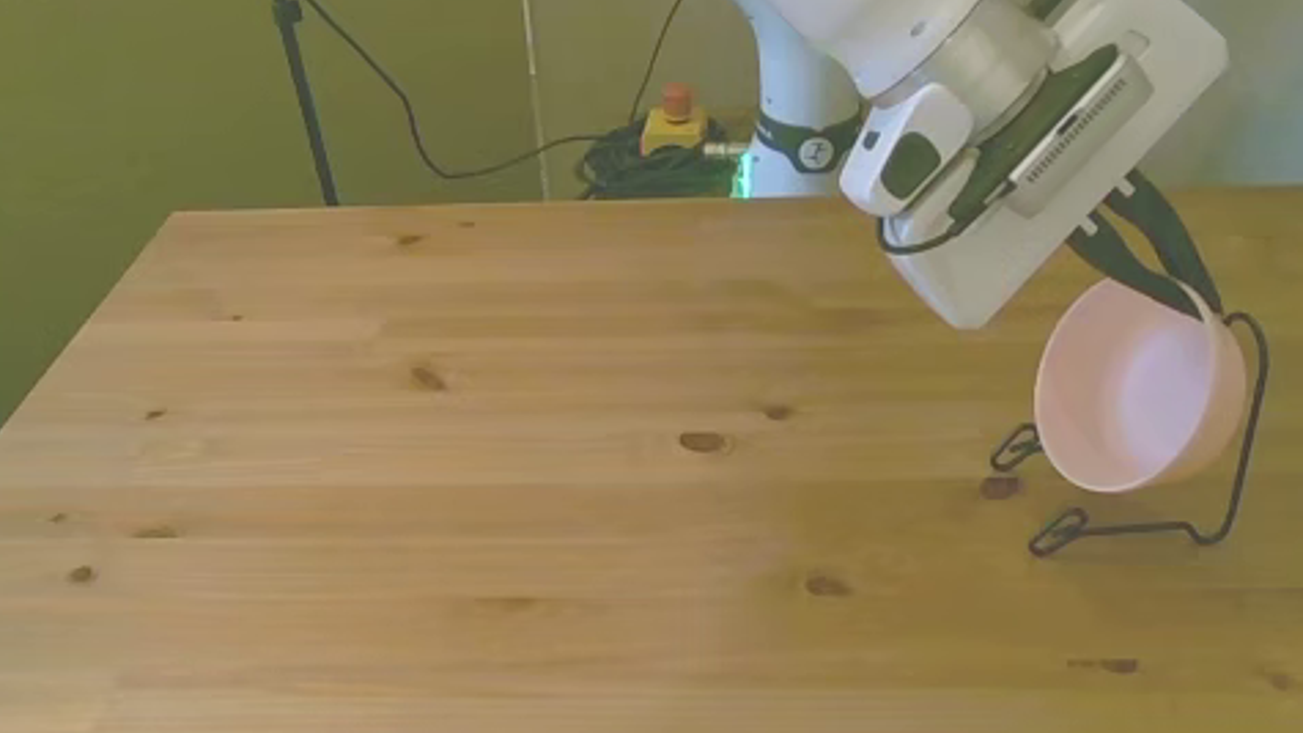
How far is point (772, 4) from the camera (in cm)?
53.7
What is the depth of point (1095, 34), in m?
0.54
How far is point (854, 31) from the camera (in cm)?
52.1
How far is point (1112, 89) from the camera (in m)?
0.55
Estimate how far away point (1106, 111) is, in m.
0.55
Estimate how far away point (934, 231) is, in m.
0.55
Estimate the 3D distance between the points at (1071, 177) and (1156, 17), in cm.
8.7
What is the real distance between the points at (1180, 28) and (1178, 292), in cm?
13.7
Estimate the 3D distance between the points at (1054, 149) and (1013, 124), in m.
0.03
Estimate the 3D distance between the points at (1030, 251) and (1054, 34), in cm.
11.0
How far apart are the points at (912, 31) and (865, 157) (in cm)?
7.4
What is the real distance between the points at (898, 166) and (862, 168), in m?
0.03
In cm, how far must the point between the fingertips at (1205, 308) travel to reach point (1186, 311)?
2.0
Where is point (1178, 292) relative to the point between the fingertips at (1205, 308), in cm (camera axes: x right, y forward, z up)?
-2.2, -1.4, 0.9
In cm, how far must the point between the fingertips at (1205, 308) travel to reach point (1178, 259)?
3.9
